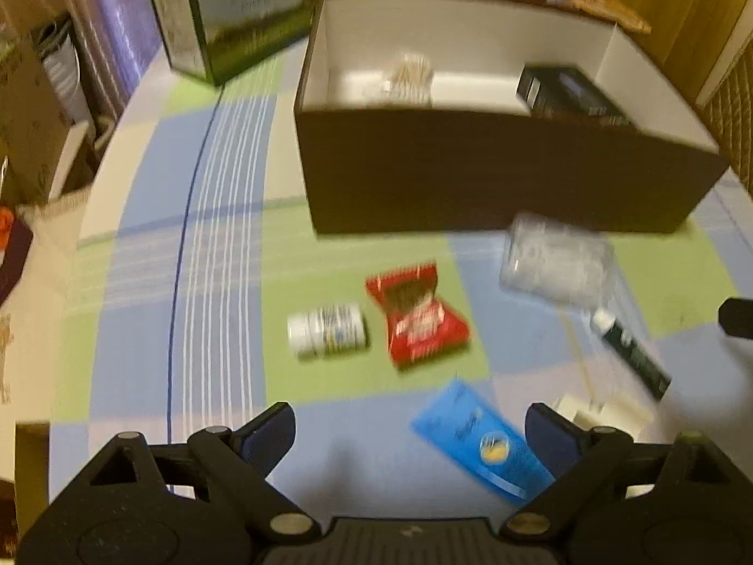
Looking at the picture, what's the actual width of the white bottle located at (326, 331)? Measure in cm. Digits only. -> 3.2
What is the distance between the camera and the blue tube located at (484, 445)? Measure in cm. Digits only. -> 22.3
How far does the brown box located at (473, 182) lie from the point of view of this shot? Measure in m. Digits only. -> 0.258
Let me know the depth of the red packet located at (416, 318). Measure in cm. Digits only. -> 23.8
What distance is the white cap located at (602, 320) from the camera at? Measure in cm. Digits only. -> 26.5
